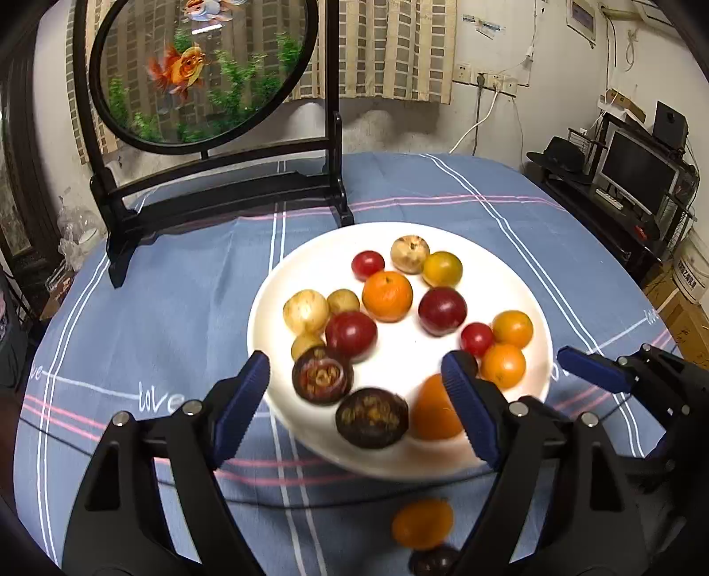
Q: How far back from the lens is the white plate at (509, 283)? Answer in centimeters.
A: 24.3 cm
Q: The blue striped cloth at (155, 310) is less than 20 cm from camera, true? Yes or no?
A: No
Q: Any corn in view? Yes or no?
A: No
